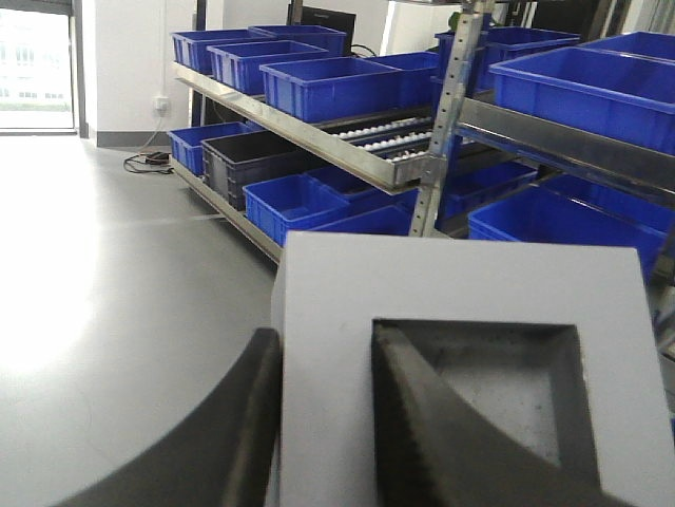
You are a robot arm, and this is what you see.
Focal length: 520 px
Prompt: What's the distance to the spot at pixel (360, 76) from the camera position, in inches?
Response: 75.6

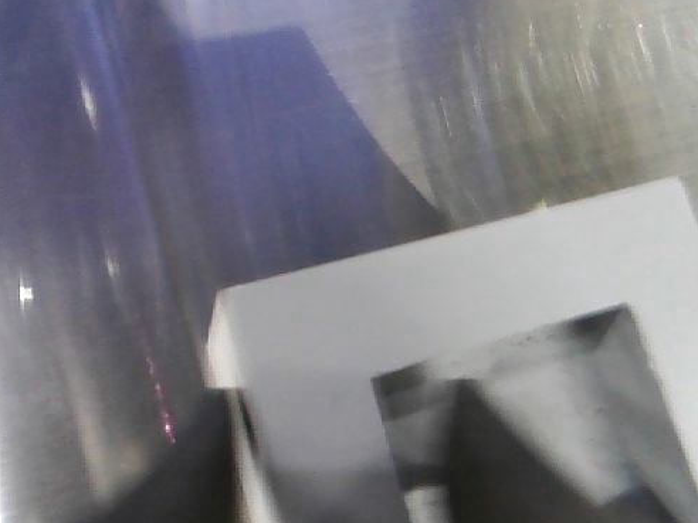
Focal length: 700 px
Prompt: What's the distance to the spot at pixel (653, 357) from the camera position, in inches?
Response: 5.1

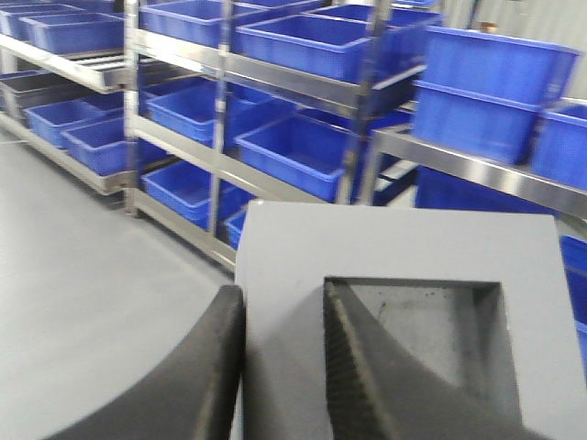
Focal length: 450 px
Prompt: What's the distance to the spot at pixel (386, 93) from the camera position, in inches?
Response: 57.9

